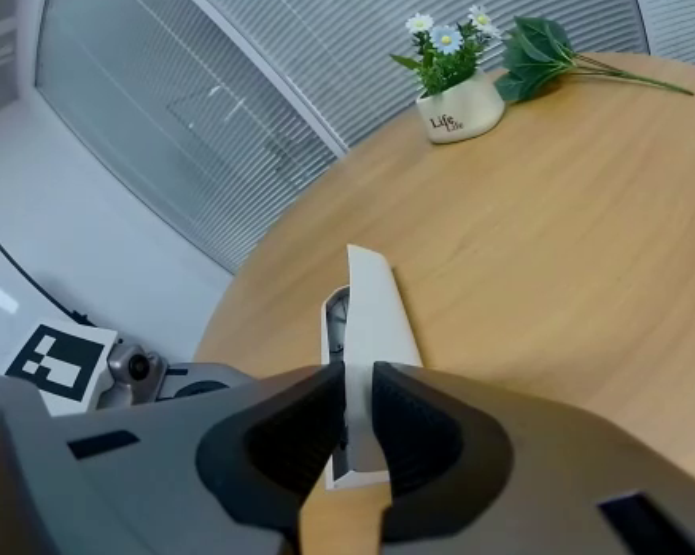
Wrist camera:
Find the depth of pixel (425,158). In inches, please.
13.5in
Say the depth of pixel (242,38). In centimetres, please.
49.7cm
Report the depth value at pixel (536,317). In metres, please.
0.125m
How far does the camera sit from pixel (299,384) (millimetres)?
92mm
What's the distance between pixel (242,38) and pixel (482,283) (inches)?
36.0in
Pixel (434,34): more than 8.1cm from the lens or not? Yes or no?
yes
